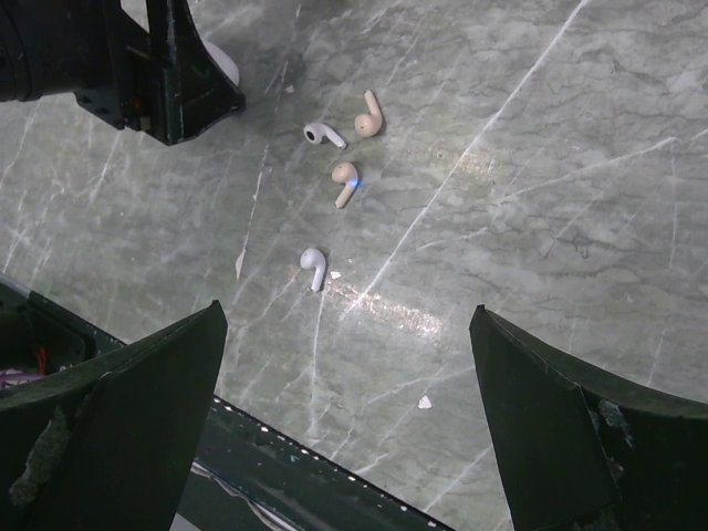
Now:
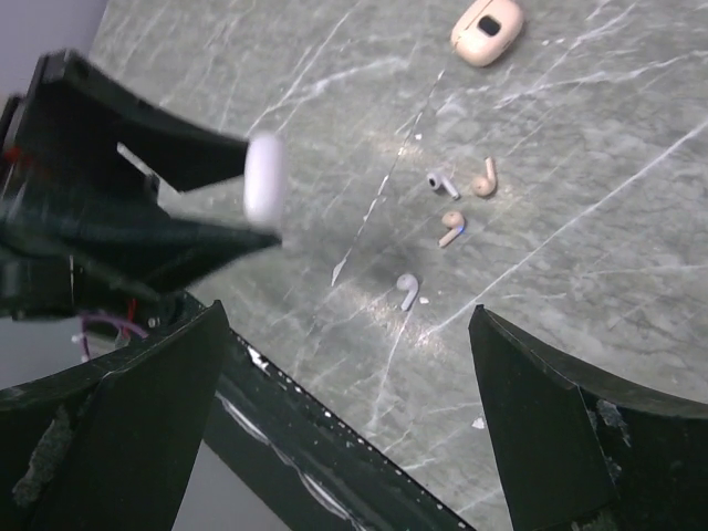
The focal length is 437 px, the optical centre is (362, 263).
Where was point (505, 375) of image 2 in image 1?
on the gripper
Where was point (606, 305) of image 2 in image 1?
[534, 229]
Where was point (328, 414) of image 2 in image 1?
[265, 429]
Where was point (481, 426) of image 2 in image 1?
[429, 405]
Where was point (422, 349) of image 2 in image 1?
[345, 331]
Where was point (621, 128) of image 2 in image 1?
[505, 16]
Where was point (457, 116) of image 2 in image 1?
[325, 54]
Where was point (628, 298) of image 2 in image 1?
[557, 214]
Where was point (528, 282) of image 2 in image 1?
[442, 224]
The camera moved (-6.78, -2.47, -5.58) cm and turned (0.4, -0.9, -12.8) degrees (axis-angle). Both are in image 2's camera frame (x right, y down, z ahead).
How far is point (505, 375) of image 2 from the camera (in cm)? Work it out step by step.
Same point in image 1: it moves with the camera, so can't triangulate
Estimated depth ≈ 11.1 cm
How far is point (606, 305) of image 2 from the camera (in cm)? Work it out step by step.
Same point in image 1: (534, 229)
Lens distortion: small
With the camera's turn undone = (534, 229) rotated by (-0.4, 0.9, 12.8) degrees = (545, 272)
Parallax in x = 545 − 606 = -61 px
Pixels from centre = 545 − 362 = 183 px
Depth = (focal length × move right − pixels from centre × move ahead) / parallax = (437 × (-6.78) − 183 × (-5.58)) / (-61) = (-2962.86 − (-1021.14)) / (-61) = -1941.72 / (-61) = 31.8 cm
